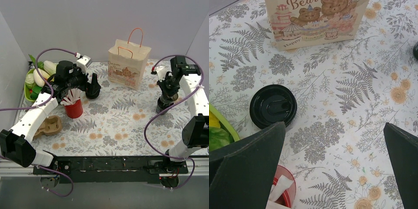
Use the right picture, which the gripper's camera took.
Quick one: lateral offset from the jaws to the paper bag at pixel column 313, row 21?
4.8 cm left or so.
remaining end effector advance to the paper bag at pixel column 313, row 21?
28.5 cm.
